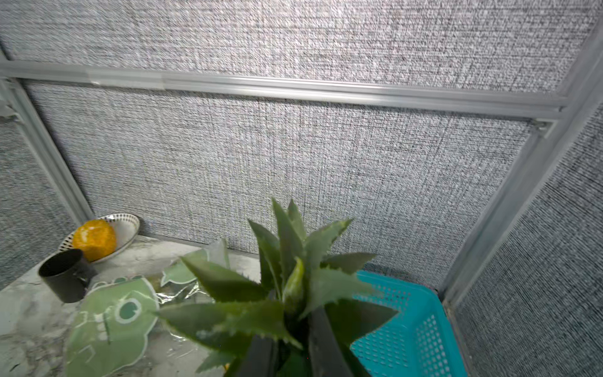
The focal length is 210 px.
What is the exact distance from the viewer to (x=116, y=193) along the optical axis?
2.369 feet

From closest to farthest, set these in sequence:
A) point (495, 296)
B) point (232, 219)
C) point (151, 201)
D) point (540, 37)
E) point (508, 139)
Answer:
point (540, 37) < point (508, 139) < point (495, 296) < point (232, 219) < point (151, 201)

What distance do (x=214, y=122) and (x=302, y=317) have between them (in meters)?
0.514

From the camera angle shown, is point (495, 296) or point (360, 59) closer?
point (360, 59)

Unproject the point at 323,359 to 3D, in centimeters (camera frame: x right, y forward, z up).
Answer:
(0.9, 6.1, -4.8)

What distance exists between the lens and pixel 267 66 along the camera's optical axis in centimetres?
43.1

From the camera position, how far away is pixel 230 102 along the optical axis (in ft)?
1.588

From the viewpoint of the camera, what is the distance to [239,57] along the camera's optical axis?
43.3 cm

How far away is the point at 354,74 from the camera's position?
41.0cm

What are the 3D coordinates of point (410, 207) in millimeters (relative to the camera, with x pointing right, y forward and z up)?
(280, 507, -54)

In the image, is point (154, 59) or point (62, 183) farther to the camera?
point (62, 183)

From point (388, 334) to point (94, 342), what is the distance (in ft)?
1.992

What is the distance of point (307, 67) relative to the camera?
41.8 cm

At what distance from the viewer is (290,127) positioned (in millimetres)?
481

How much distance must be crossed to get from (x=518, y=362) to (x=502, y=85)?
0.472 m

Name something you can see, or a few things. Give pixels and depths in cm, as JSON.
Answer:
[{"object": "black mug", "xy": [66, 277], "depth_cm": 50.0}]

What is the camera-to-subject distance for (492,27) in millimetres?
342

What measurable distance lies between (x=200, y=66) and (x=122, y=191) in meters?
0.526
